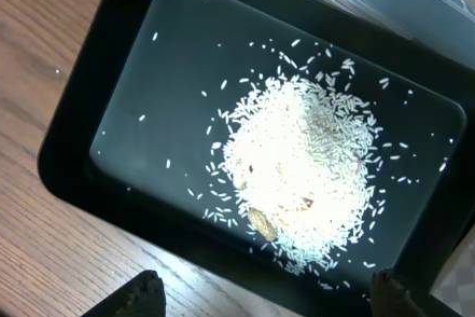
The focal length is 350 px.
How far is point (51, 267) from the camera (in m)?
0.281
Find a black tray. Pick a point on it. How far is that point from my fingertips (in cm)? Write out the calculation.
Where the fingertips would meet: at (261, 288), depth ≈ 9.5 cm
Black tray: at (140, 76), depth ≈ 26.3 cm
Ahead = object depth - fingertip depth = 26.3 - 9.5 = 16.8 cm
Right of the fingertips ≈ -9.2 cm
Down from the fingertips ≈ -10.1 cm
Straight-line distance = √(ahead² + right² + down²) = √(16.8² + (-9.2)² + (-10.1)²) = 21.7 cm
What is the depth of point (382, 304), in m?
0.090
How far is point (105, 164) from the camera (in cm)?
26.9
